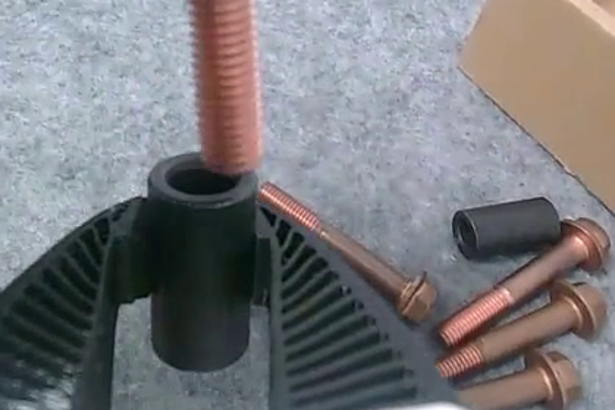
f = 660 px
the spare sleeve near (507, 227) width (real) (cm): 1.9
the spare sleeve near (507, 227) length estimate (cm): 3.8
more remote of the black sleeve near (201, 313) and the loose bolts near (517, 322): loose bolts
distance from camera to the spare sleeve near (507, 227) (cm): 24.1
